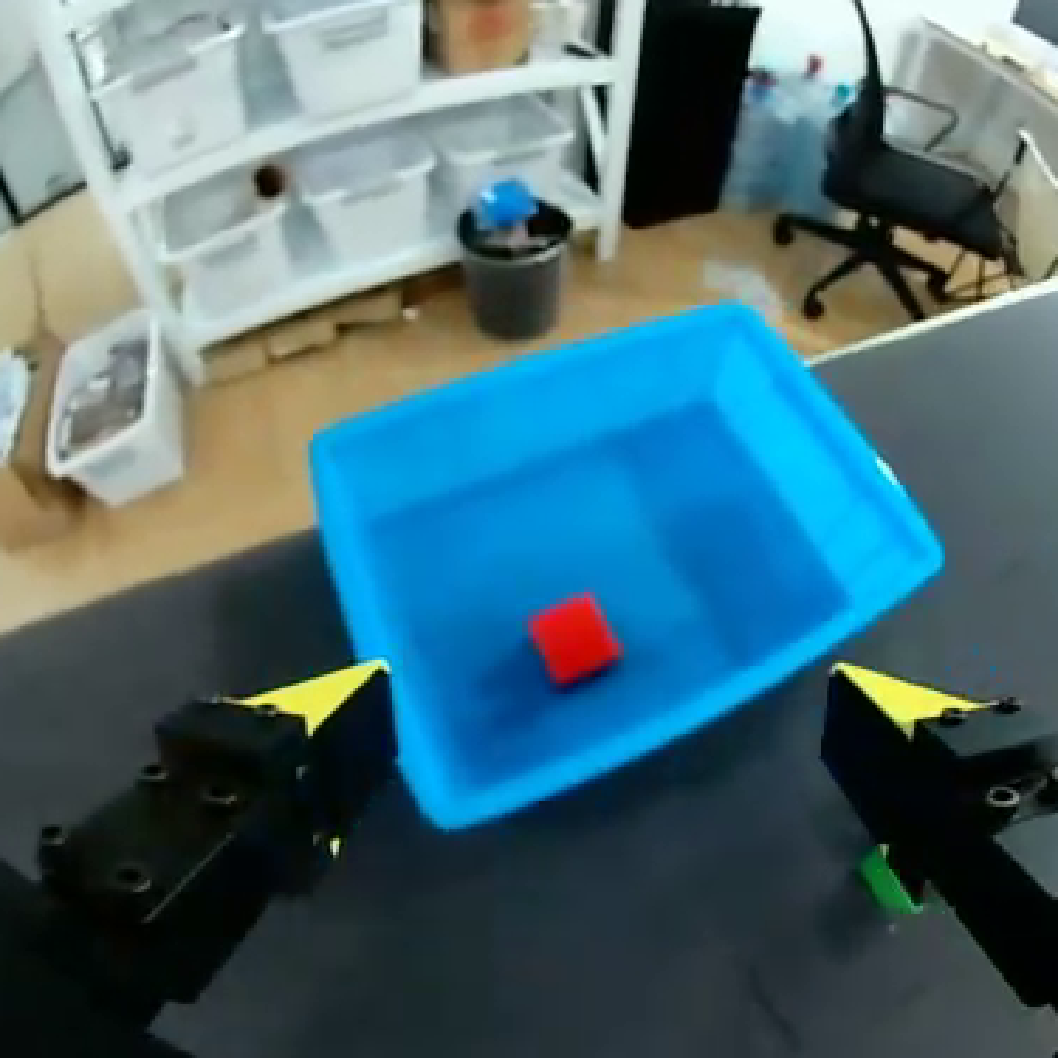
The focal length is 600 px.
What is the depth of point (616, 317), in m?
1.429
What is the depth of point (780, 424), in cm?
29.9
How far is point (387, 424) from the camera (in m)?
0.243
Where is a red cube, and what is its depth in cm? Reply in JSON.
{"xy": [574, 639], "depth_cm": 23.7}
